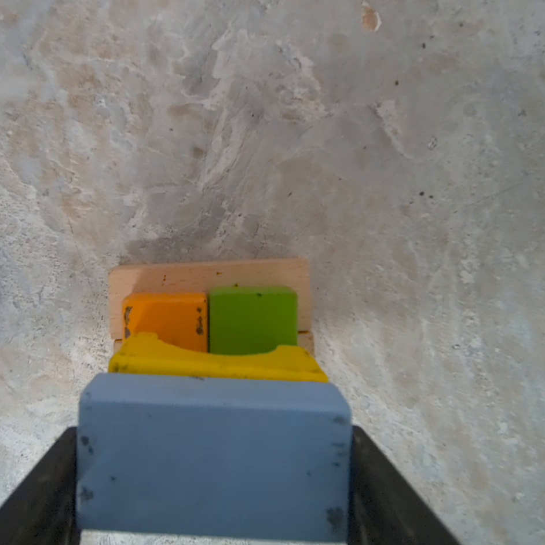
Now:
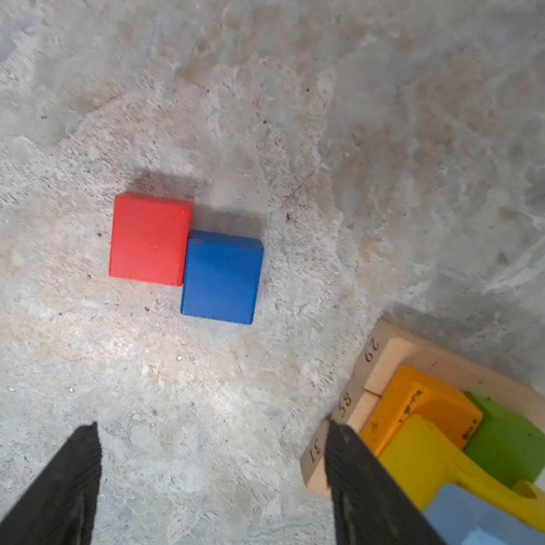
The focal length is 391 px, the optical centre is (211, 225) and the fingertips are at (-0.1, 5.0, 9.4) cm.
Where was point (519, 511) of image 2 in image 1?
[198, 369]
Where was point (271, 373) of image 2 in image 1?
[44, 376]
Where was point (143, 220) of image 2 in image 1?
out of view
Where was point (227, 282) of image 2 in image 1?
out of view
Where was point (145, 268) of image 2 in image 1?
out of view
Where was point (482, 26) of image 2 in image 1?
out of view
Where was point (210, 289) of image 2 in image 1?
out of view
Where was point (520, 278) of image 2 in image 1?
[225, 160]
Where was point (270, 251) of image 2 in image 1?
out of view
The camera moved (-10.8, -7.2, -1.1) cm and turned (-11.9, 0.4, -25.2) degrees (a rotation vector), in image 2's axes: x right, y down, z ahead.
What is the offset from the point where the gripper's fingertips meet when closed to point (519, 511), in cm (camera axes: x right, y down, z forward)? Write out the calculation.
Same point in image 1: (198, 369)
Lens distortion: small
Corrected for the turn = (198, 369) rotated by (11.9, -0.4, 25.2) degrees = (156, 266)
Shift in x = 156 - 519 = -363 px
Pixels from centre = 156 - 211 = -55 px
Depth = (focal length * move right - pixels from centre * move ahead) / shift = (391 * (-10.8) - (-55) * (-1.1)) / (-363) = (-4222.8 - 60.5) / (-363) = -4283.3 / (-363) = 11.8 cm
Right of the camera: about 9.4 cm
Down from the camera: about 8.1 cm
Offset = (right, down, depth) - fingertips = (9.4, 8.1, 11.8) - (-0.1, 5.0, 9.4) = (9.5, 3.1, 2.4) cm
Between the fingers? no
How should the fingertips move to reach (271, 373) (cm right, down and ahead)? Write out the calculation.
Same point in image 1: (44, 376)
Lens distortion: small
Corrected for the turn = (44, 376) rotated by (11.9, -0.4, 25.2) degrees = (17, 210)
Shift in x = 17 - 271 = -254 px
Pixels from centre = 17 - 211 = -194 px
Depth = (focal length * move right - pixels from centre * move ahead) / shift = (391 * (-10.8) - (-194) * (-1.1)) / (-254) = (-4222.8 - 213.4) / (-254) = -4436.2 / (-254) = 17.5 cm
Right of the camera: about 2.7 cm
Down from the camera: about 6.1 cm
Offset = (right, down, depth) - fingertips = (2.7, 6.1, 17.5) - (-0.1, 5.0, 9.4) = (2.8, 1.1, 8.1) cm
Between the fingers? no
